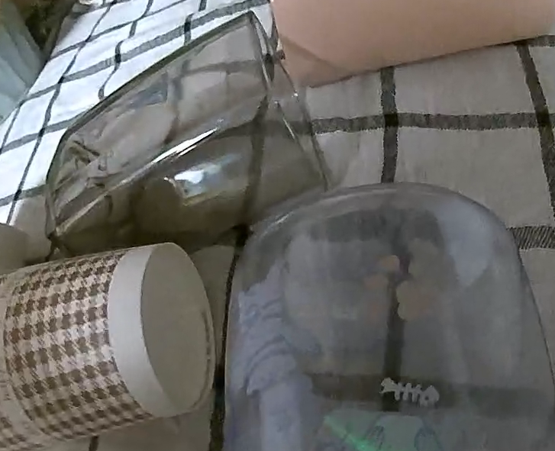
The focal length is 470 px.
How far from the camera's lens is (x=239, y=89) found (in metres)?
0.144

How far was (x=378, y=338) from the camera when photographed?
0.069 metres

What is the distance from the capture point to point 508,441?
0.198 feet

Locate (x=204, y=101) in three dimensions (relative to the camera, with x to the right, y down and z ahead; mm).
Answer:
(-24, -40, 146)

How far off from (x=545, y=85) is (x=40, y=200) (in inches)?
10.36

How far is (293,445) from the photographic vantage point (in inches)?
2.65

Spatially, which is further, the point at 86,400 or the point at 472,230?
the point at 86,400

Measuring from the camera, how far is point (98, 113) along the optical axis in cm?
16.8

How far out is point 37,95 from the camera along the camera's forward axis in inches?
13.57

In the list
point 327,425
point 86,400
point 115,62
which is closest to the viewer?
point 327,425

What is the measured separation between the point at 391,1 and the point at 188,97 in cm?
7.5

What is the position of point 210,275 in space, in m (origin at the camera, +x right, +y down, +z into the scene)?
(-0.025, 0.017, 0.170)

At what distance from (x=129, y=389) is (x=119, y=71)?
0.237m

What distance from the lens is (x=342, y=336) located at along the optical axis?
7.1 cm

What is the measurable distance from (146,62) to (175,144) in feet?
0.549

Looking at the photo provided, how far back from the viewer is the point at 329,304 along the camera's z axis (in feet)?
0.243

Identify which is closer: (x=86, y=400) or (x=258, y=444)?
(x=258, y=444)

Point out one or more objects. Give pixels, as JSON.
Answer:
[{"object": "grey glass", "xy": [183, 132]}, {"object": "clear plastic cup", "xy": [396, 438]}]
